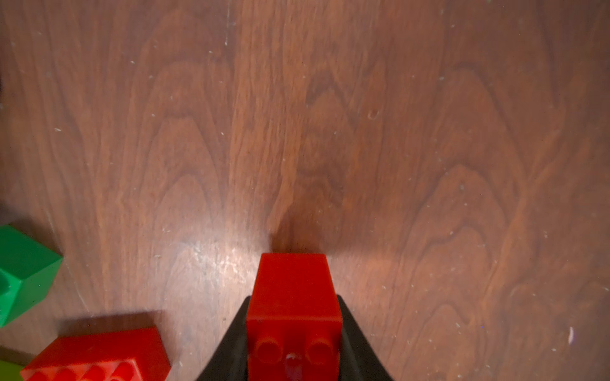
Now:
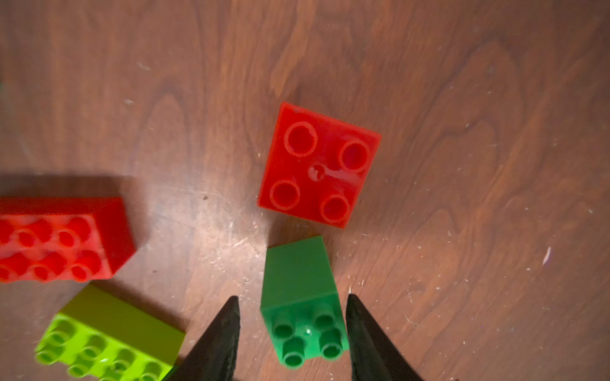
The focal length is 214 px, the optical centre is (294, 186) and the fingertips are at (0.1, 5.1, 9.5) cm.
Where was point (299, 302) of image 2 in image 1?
out of view
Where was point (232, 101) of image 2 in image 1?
[238, 245]
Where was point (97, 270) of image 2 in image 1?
out of view
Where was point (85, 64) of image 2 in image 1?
[123, 235]
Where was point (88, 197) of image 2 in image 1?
[129, 329]
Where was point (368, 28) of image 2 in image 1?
[342, 175]
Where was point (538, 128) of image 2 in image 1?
[524, 225]
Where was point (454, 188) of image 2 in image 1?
[453, 286]
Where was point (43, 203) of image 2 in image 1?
[95, 343]
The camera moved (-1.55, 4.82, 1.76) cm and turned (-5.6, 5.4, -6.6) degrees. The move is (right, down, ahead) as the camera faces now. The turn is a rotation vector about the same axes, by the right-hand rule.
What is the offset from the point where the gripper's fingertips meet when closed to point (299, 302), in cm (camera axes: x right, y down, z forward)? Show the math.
Same point in image 1: out of view, so can't triangulate
Depth ~ 8.2 cm
Right of the camera ~ 0.2 cm
Down from the camera ~ 4.1 cm
From the fingertips = (right, down, depth) - fingertips = (0.2, 4.1, 8.2) - (0.1, 5.1, 9.5) = (0.1, -1.0, -1.3) cm
Between the fingers? maybe
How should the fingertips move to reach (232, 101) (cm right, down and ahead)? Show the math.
Same point in image 1: (238, 245)
Lens distortion: small, but non-square pixels can throw off triangulation
Depth ~ 9.4 cm
Right of the camera ~ -2.7 cm
Down from the camera ~ -3.5 cm
From the fingertips = (right, down, depth) - fingertips = (-2.7, -3.5, 9.4) - (0.1, 5.1, 9.5) = (-2.8, -8.6, -0.1) cm
Between the fingers? no
